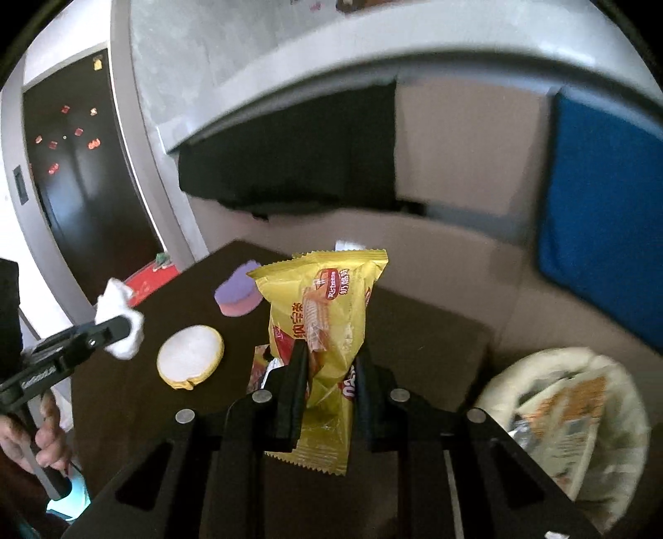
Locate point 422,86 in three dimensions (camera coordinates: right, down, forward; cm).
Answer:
(8.5, -18.1, 17.5)

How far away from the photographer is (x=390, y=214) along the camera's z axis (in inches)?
11.82

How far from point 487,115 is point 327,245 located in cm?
30.0

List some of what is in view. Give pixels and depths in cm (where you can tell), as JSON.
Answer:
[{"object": "red wrapper scrap", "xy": [259, 369]}, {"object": "yellow wrapper", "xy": [327, 328], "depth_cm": 10.1}, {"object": "purple-and-pink sponge", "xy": [238, 294], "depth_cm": 36.3}]

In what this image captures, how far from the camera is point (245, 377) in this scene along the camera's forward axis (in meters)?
0.275

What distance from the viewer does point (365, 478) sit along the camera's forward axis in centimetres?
16.7

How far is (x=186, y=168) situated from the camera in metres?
0.556

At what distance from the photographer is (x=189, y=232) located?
0.808m

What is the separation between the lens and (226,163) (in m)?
0.424

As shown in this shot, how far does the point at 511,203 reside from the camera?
186mm

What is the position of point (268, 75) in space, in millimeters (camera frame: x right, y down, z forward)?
(-80, -264, 242)

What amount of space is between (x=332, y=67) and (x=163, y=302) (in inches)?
18.96

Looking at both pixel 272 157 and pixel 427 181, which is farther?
pixel 272 157

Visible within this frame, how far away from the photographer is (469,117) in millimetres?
167

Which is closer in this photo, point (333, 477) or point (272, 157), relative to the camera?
point (333, 477)

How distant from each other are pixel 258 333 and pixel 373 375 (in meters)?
0.274

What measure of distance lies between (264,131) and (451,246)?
11.83 inches

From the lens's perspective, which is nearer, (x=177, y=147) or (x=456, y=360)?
(x=456, y=360)
